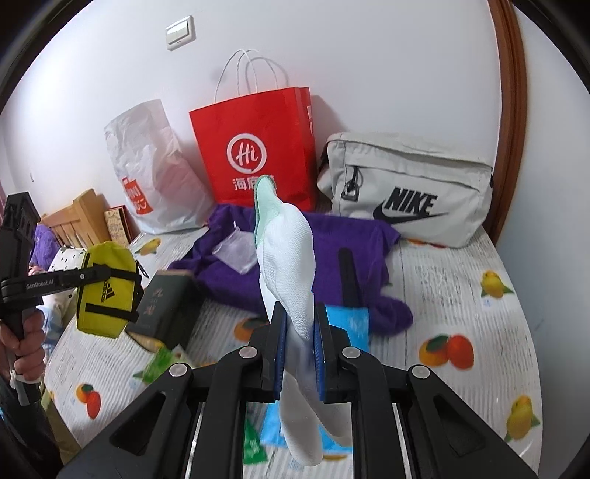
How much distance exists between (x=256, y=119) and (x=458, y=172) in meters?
0.384

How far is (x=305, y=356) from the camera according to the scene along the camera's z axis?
0.336ft

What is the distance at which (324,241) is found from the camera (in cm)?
41.5

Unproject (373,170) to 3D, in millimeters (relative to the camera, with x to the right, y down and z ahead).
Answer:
(129, -140, 365)

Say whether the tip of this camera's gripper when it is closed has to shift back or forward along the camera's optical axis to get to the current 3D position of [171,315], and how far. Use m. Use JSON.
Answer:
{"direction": "forward", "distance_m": 0.124}

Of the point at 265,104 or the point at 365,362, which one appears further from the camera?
the point at 265,104

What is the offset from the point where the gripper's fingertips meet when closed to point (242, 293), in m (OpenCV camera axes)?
(-0.080, 0.022, 0.172)

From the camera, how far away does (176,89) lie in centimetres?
42.5

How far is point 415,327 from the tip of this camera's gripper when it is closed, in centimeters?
21.4

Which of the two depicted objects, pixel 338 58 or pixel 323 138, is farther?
pixel 323 138

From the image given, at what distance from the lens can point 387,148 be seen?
34.9 centimetres

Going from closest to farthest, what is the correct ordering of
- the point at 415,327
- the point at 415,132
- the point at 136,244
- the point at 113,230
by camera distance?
the point at 415,327 < the point at 415,132 < the point at 136,244 < the point at 113,230

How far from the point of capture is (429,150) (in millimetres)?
336

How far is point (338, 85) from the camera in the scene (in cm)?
39.3

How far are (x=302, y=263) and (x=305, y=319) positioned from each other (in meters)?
0.026

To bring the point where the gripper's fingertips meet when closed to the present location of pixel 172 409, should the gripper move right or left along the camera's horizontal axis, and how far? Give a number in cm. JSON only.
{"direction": "left", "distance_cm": 3.8}

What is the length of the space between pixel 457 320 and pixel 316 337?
28.1 cm

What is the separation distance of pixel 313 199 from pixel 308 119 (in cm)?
17.5

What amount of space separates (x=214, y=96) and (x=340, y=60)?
31.3 cm

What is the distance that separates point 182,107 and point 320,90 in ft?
1.203

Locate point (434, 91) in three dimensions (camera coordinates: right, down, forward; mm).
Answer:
(301, -355, 345)

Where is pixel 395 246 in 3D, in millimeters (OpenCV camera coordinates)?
(176, -7, 391)

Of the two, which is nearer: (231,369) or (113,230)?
(231,369)

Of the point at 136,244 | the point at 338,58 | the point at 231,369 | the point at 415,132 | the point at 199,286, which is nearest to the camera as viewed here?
the point at 231,369

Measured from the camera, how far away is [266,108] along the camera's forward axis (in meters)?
0.349

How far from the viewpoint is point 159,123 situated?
35.6cm

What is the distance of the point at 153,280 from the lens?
301mm
